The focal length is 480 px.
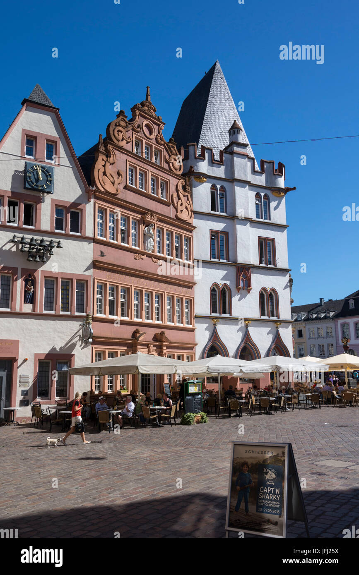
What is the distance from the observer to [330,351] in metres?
75.8

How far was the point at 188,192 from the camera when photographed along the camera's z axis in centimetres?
3531

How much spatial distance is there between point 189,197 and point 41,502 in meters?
29.1

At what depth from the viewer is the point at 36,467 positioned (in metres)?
11.7

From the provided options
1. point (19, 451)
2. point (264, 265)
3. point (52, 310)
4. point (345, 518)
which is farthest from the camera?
point (264, 265)

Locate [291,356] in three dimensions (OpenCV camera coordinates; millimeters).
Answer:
(8987, 5576, 38719)

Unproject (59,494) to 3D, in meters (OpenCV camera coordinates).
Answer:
(-2.22, 3.82, 8.89)

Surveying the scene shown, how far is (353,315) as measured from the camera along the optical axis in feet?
240

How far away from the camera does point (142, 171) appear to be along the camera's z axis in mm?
31562

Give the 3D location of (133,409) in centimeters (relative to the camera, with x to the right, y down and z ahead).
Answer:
(-192, 509, 2011)

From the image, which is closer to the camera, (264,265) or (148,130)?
(148,130)

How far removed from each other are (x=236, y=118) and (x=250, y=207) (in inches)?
354

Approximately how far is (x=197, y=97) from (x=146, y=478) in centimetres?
3933

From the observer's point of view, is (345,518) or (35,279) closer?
(345,518)

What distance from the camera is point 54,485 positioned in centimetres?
954

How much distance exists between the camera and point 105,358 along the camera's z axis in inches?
1051

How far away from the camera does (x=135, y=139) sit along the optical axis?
31188mm

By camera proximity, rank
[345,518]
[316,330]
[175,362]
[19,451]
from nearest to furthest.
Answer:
[345,518]
[19,451]
[175,362]
[316,330]

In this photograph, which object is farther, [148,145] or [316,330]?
[316,330]

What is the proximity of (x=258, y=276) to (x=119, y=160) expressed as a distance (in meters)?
15.0

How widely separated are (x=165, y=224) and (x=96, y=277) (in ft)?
26.2

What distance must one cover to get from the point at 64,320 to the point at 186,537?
1944 cm

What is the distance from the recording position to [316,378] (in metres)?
53.9
